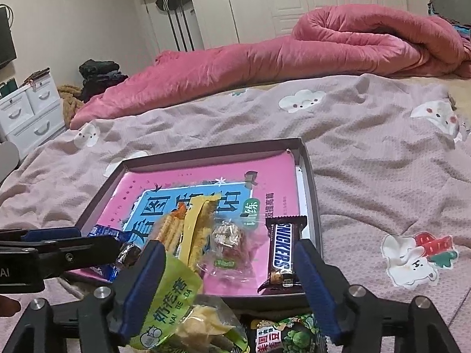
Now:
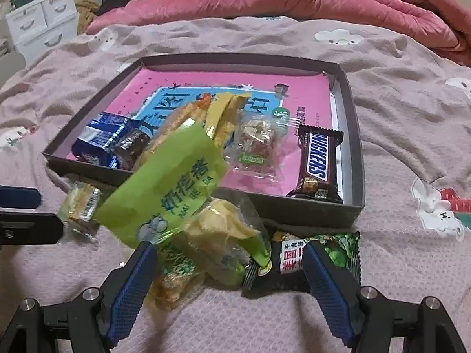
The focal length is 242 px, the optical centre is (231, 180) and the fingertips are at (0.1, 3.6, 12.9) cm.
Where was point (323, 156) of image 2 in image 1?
[287, 247]
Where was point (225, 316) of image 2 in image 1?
out of view
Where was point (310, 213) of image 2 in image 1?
[278, 303]
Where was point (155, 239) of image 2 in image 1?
[154, 342]
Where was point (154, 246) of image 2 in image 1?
[155, 347]
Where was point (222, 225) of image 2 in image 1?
[202, 329]
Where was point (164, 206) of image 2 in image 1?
[156, 319]
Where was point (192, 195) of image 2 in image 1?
[177, 306]
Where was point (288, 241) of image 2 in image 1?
[261, 328]
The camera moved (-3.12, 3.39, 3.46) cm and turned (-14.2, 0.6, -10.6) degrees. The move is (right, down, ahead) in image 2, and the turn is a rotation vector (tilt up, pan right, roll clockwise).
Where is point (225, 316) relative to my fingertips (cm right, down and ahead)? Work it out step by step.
Match in image 1: out of view, so can't triangulate
Depth by eye ≈ 12.7 cm
Right of the camera ≈ -0.4 cm
Down from the camera ≈ 8.1 cm
From the fingertips = (right, down, depth) − fingertips = (-0.4, 8.1, 12.7) − (0.1, 3.6, 12.9) = (-0.5, 4.5, -0.2) cm
Is that point where the fingertips would close? no
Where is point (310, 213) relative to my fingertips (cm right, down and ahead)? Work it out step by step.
Match in image 1: (278, 303)
Lens distortion: large, but it mostly cancels out here
With the camera's turn undone = (278, 303) rotated by (14.2, -0.6, 10.6) degrees = (255, 240)
Parallax in x = 255 − 310 = -55 px
Pixels from centre = 255 − 231 = 24 px
Depth = (focal length × move right − pixels from centre × move ahead) / parallax = (242 × (-3.12) − 24 × 3.46) / (-55) = (-755.04 − 83.04) / (-55) = -838.08 / (-55) = 15.2 cm
Right of the camera ≈ 5.2 cm
Down from the camera ≈ 2.2 cm
From the fingertips = (right, down, depth) − fingertips = (5.2, 2.2, 15.2) − (0.1, 3.6, 12.9) = (5.1, -1.4, 2.3) cm
Is that point where the fingertips would close? no
